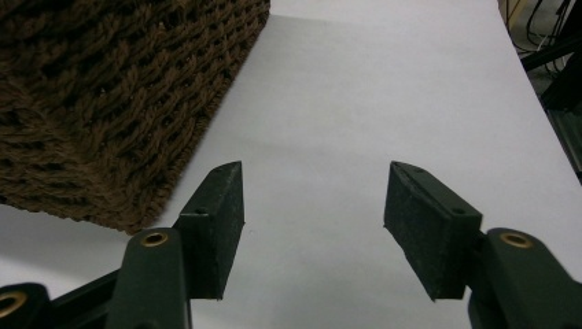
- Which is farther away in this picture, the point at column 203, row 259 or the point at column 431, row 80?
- the point at column 431, row 80
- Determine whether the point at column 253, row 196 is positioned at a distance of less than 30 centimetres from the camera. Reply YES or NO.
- YES
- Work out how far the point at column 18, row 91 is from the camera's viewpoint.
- around 7.8 centimetres
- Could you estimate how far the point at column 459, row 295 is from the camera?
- around 7.3 centimetres
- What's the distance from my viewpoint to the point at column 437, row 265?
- around 7.1 centimetres
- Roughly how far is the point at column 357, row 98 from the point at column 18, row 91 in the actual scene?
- around 17.6 centimetres
